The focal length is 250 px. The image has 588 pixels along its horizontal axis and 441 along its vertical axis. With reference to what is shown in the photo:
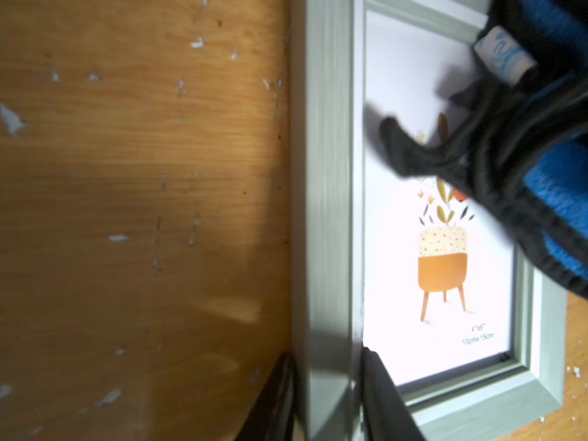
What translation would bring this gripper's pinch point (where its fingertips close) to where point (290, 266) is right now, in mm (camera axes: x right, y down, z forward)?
(-12, -34, 2)

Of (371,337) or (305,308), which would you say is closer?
(305,308)

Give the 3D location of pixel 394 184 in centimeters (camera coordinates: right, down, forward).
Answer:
(4.3, -1.4, 10.0)

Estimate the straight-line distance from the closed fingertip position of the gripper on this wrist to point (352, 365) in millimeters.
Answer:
16

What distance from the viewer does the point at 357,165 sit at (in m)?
0.081

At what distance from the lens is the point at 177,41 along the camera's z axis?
3.34 inches

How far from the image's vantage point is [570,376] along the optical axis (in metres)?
0.152

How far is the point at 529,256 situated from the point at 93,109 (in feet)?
0.554

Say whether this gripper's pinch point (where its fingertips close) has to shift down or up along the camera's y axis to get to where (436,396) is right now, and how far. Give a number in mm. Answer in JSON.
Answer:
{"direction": "down", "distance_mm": 25}

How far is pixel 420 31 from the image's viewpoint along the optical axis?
9.6 centimetres

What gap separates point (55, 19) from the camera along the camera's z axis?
0.254ft

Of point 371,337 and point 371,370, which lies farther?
point 371,337

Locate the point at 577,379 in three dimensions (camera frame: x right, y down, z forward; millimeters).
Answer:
(206, 108, 156)

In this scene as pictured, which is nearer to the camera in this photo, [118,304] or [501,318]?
[118,304]

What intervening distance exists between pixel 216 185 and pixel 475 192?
0.100m

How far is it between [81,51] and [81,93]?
1.1 cm

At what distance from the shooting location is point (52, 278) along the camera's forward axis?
8.0 cm

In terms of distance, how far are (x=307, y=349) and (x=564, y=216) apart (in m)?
0.108

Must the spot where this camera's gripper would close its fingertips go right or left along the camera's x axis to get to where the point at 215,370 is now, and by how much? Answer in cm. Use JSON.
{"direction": "left", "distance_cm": 3.8}

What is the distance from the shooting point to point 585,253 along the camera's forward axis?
3.28 inches

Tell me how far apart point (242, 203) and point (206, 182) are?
13 mm

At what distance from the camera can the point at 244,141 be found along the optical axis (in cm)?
9.1

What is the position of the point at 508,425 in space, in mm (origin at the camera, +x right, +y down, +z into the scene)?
(112, 101, 116)

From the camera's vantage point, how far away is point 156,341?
0.086 meters
